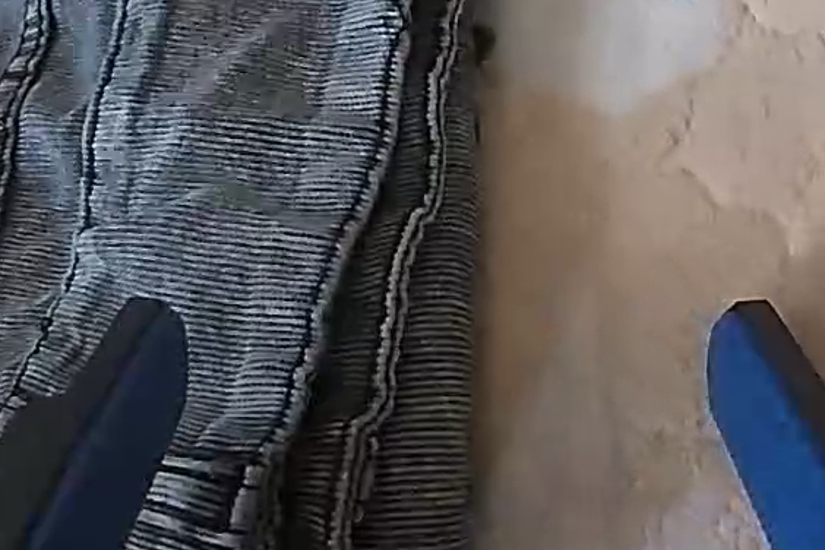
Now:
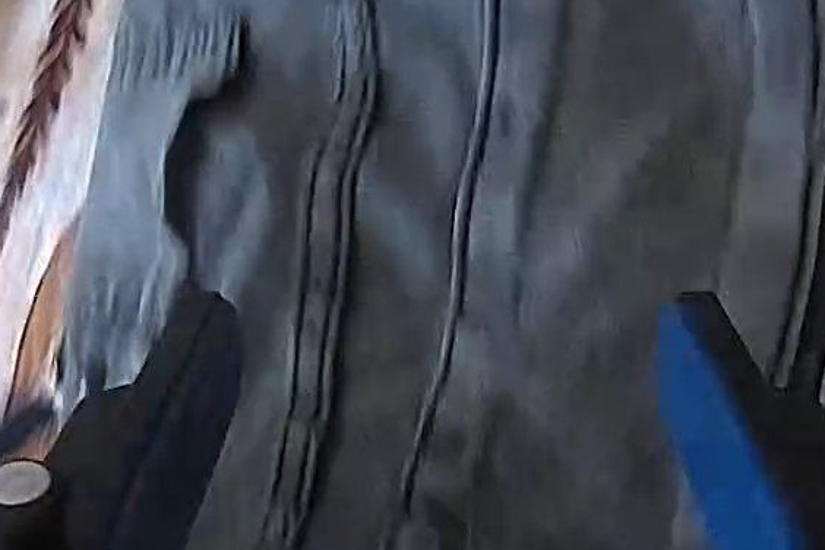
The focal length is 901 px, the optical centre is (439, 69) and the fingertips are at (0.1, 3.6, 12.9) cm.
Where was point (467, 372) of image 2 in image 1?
[83, 266]
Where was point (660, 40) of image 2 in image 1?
out of view
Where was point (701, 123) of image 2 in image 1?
[299, 20]
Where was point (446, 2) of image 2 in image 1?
out of view
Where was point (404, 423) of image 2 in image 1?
[32, 323]
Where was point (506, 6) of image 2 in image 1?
out of view
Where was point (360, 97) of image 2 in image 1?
[33, 43]
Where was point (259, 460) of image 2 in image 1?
out of view
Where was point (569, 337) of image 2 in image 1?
[162, 218]
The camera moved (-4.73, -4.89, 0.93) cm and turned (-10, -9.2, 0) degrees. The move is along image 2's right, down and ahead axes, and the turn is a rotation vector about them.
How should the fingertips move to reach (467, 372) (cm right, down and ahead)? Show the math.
Same point in image 1: (83, 266)
Lens distortion: large, but it mostly cancels out here
Without the rotation = (83, 266) rotated by (10, 9.2, 0) degrees = (248, 100)
Disparity in y = 100 − 372 = -272 px
Pixels from centre = 100 − 69 = 31 px
Depth = (focal length × move down − pixels from centre × move ahead) ÷ disparity = (901 × (-4.89) − 31 × 0.93) ÷ (-272) = (-4405.89 − 28.83) ÷ (-272) = -4434.72 ÷ (-272) = 16.3 cm
Right of the camera ≈ 0.5 cm
Down from the camera ≈ 5.7 cm
From the fingertips = (right, down, depth) − fingertips = (0.5, 5.7, 16.3) − (0.1, 3.6, 12.9) = (0.4, 2.1, 3.4) cm
Between the fingers? no
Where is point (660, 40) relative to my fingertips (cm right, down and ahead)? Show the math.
Same point in image 1: out of view, so can't triangulate
Estimated depth ≈ 16.1 cm
Right of the camera = (x − centre x) × depth ÷ focal length = (660 − 439) × 16.1 ÷ 901 = 3.9 cm
Down from the camera = (y − centre y) × depth ÷ focal length = (40 − 69) × 16.1 ÷ 901 = -0.5 cm
From the fingertips = (right, down, depth) − fingertips = (3.9, -0.5, 16.1) − (0.1, 3.6, 12.9) = (3.8, -4.1, 3.2) cm
Between the fingers? no
